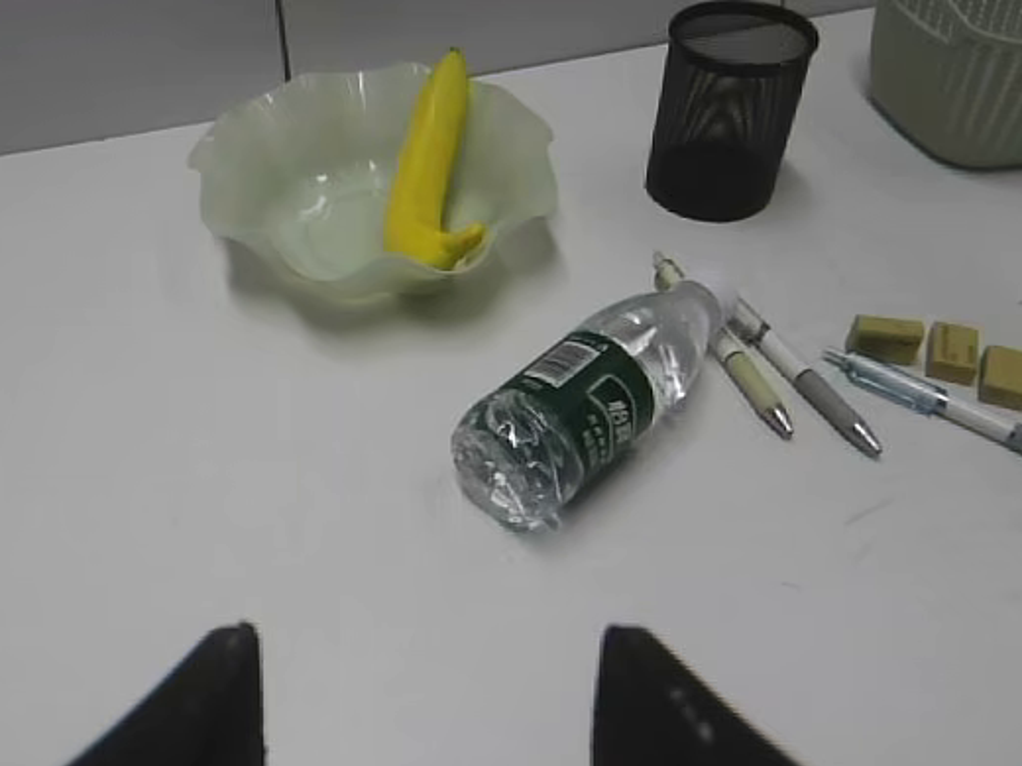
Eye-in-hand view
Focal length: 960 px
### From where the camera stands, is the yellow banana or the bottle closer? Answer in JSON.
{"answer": "bottle"}

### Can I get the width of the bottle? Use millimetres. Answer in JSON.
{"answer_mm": 56}

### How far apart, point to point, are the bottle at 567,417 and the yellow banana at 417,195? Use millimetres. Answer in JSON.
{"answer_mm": 203}

